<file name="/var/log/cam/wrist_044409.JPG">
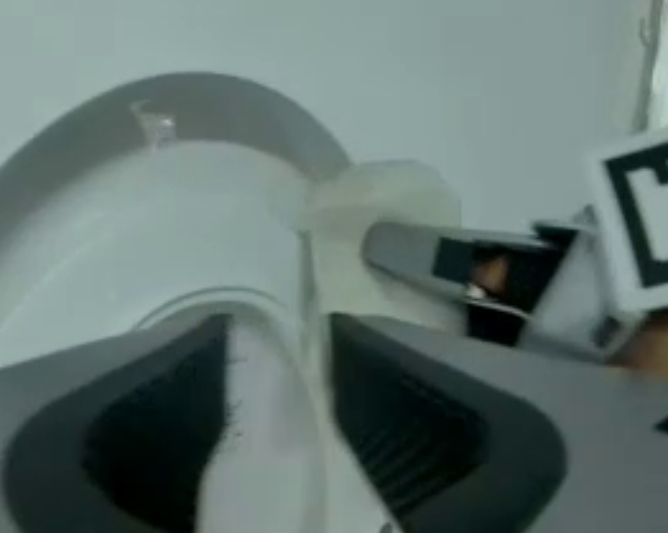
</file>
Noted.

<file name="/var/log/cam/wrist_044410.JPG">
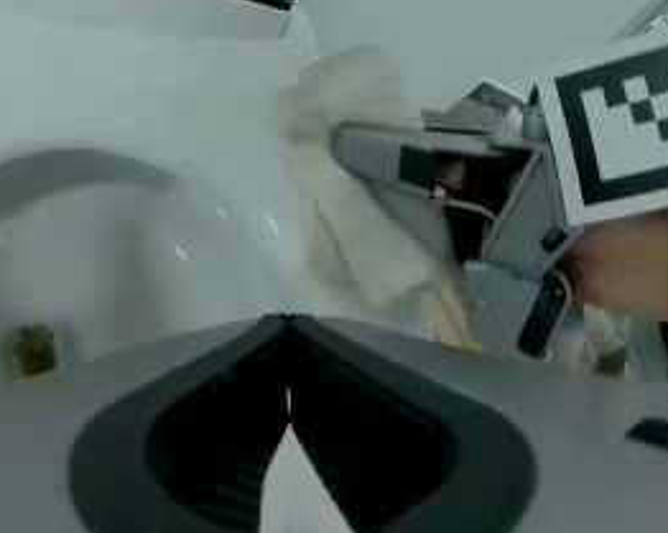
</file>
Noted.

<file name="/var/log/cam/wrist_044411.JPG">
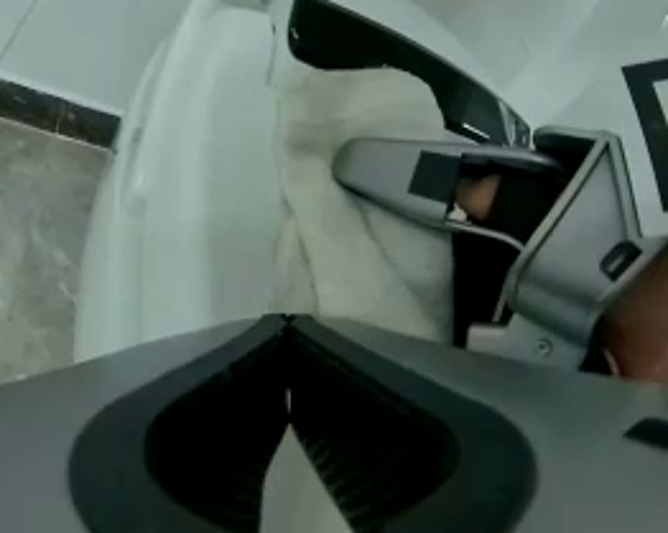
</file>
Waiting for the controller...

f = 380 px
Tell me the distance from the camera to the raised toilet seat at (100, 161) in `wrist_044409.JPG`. Roughly 17.7 centimeters.
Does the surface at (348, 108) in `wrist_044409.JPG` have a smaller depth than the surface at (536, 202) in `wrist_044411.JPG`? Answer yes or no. No.
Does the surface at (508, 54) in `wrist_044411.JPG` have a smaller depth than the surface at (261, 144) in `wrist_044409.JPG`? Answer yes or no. No.
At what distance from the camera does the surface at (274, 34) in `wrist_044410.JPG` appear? Roughly 23.8 centimeters.
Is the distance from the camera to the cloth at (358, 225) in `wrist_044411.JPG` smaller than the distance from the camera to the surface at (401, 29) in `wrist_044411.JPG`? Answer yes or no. Yes.
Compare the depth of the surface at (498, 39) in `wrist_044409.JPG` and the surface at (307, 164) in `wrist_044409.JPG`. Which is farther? The surface at (498, 39) in `wrist_044409.JPG`.
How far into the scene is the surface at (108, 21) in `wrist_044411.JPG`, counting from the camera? Roughly 38.6 centimeters.
